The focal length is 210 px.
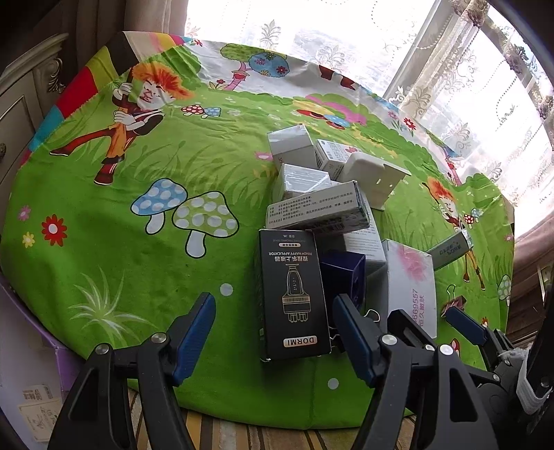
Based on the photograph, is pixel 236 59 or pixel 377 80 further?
pixel 377 80

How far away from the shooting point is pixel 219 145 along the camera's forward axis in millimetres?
231

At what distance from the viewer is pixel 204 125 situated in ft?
0.816

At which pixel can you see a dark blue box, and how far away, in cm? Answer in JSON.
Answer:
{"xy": [343, 277], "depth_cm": 12.9}

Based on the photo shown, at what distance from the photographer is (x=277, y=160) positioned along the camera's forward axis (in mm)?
195

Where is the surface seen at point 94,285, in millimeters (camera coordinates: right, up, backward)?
(-141, -37, -122)

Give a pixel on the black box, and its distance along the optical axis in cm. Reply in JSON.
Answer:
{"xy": [293, 294], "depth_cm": 12.3}

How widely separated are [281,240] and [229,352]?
0.085 meters

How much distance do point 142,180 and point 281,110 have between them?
25.8 centimetres

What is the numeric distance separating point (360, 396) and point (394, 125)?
1.812 feet

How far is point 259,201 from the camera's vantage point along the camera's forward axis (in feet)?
0.653

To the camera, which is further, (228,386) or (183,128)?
(183,128)

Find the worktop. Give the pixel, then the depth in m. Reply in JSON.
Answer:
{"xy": [104, 208], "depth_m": 0.152}

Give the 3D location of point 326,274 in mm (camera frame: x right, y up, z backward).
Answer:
(35, -23, -137)

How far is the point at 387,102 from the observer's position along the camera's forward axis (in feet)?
1.402

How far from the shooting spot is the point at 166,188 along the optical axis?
183mm

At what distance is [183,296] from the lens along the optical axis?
0.463ft

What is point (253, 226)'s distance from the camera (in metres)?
0.185

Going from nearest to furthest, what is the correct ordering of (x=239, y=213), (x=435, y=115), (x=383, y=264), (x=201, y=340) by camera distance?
(x=201, y=340), (x=383, y=264), (x=239, y=213), (x=435, y=115)

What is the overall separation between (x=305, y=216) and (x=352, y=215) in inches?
1.29
